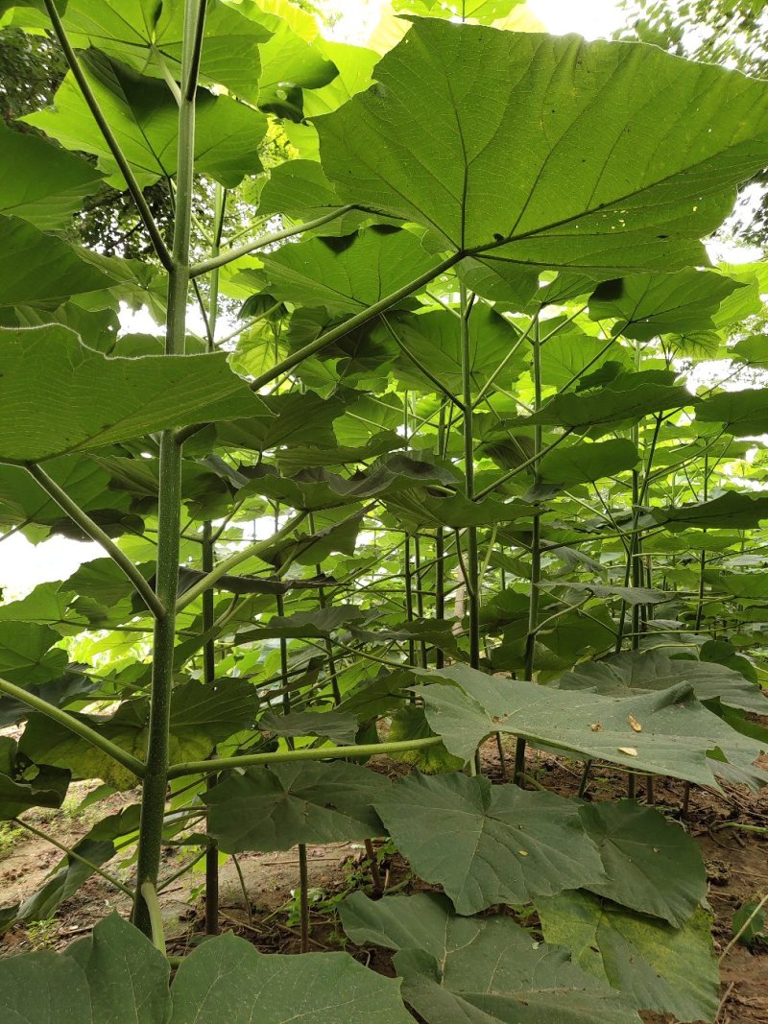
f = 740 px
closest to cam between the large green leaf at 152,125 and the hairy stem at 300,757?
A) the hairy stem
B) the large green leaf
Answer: A) the hairy stem
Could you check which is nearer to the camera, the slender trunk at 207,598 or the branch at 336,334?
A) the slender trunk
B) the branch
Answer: B) the branch
